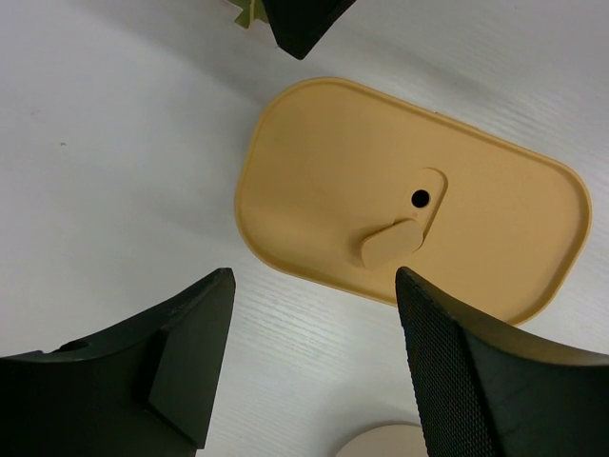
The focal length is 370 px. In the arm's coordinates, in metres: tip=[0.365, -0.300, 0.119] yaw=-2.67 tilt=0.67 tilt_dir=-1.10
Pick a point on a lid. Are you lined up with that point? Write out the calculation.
Lid: pixel (364, 185)
Going straight down, the gripper lands at: (312, 245)
Offset right in the picture ≈ 0.028 m
Offset up in the picture ≈ 0.032 m
Picture right, in the arm's axes = (cos(yaw), sin(yaw)) = (cos(-2.67), sin(-2.67)) = (-0.891, -0.454)
Picture up, in the arm's axes = (-sin(yaw), cos(yaw)) = (0.454, -0.891)
Move = offset right * picture right + offset up * picture up = 0.028 * (-0.891, -0.454) + 0.032 * (0.454, -0.891) = (-0.010, -0.041) m
Target = tip + move = (0.365, -0.300) + (-0.010, -0.041) = (0.355, -0.341) m
Distance to move = sqrt((-0.010)^2 + (-0.041)^2) = 0.042 m
Lined up (within 0.02 m)? 0.042 >= 0.02, so no
